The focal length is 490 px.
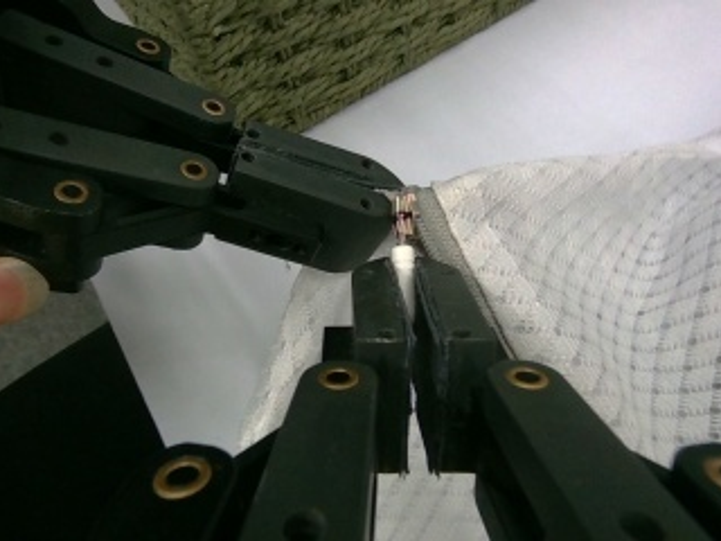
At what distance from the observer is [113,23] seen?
0.354 ft

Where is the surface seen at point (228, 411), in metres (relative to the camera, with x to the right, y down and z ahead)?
(-0.043, 0.046, 0.159)

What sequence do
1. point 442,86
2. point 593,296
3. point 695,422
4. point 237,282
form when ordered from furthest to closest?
point 442,86 > point 237,282 > point 593,296 > point 695,422

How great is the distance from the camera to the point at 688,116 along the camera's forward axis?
0.20 meters

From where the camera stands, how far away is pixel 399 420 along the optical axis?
0.08m

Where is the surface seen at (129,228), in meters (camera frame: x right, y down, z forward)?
(-0.042, -0.008, 0.089)

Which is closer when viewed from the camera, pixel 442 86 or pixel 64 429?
pixel 442 86

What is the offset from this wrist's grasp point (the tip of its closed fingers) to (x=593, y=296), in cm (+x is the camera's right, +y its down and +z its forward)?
(6.8, 0.2, 4.7)

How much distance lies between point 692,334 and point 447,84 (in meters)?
0.14

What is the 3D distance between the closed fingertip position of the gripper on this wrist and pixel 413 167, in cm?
10.2

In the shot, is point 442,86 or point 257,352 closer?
point 257,352

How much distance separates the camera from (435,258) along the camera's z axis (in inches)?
3.80

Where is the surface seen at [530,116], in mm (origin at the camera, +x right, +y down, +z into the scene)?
(72, -65, 207)

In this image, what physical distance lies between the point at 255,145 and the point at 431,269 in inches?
1.80

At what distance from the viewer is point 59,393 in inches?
10.49

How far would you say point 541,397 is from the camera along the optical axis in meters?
0.06

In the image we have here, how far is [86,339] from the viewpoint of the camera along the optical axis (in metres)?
0.29

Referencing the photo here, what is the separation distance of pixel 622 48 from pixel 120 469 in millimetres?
309

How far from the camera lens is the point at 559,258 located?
159 mm

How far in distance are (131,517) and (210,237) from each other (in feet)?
0.51

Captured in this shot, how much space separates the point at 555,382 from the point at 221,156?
84mm

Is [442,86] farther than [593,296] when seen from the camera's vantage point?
Yes

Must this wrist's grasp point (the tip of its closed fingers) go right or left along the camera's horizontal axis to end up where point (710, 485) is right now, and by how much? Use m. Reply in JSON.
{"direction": "right", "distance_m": 0.029}

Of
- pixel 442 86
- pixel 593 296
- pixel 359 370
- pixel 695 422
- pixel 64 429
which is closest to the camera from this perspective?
pixel 359 370

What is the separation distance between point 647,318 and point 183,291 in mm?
163

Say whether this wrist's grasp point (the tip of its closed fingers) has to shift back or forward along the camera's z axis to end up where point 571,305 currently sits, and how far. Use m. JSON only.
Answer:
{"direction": "forward", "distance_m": 0.043}

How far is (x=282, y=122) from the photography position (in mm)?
207
